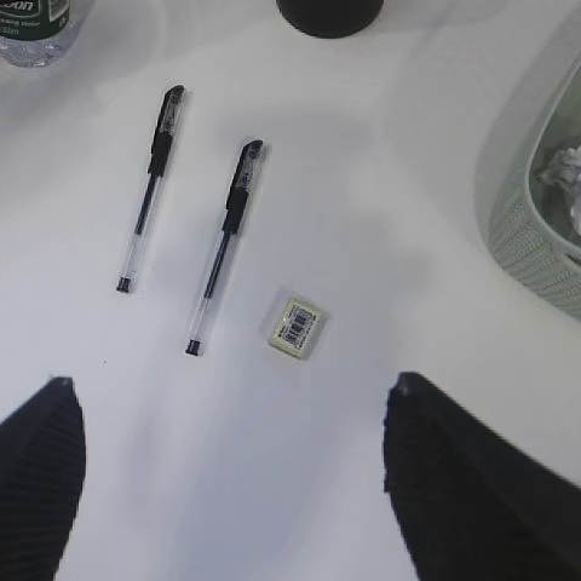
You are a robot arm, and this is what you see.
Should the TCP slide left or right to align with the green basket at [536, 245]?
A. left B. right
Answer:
B.
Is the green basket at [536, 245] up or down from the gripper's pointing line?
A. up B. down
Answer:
B.
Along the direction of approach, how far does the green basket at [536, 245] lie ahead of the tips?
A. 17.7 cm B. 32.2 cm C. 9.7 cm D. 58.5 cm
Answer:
A.
